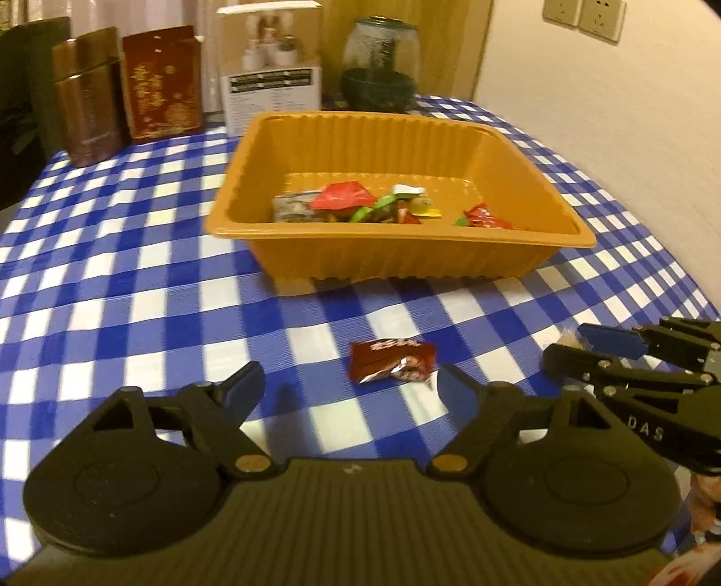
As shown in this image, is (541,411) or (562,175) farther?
(562,175)

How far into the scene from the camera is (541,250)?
224 mm

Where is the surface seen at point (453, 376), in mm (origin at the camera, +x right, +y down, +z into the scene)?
(39, 35, 122)

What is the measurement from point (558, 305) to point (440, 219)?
0.137 m

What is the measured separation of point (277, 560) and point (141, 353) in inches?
7.69

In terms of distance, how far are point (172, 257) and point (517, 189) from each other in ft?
1.058

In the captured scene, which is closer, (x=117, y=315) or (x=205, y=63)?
(x=117, y=315)

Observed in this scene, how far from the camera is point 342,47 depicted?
49.0 cm

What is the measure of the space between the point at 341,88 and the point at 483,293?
441mm

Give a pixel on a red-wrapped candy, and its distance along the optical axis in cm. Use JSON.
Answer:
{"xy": [392, 361], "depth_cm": 19.2}

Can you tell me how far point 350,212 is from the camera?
25.5cm

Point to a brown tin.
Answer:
(87, 95)

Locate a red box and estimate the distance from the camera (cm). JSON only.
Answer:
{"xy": [161, 81], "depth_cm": 34.5}

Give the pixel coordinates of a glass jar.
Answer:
(379, 68)

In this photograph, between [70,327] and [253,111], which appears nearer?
[70,327]

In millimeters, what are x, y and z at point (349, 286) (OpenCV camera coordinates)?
(-1, 1, 245)

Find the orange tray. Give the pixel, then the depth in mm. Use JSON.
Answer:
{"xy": [397, 262], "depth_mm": 229}

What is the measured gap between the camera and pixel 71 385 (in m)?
0.157

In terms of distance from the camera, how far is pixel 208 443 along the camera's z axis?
0.213 ft

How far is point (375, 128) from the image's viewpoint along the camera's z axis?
33.2 centimetres

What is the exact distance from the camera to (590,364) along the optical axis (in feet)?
0.491

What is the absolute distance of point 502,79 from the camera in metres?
0.562

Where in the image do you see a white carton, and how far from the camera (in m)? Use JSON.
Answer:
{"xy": [270, 77], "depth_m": 0.375}
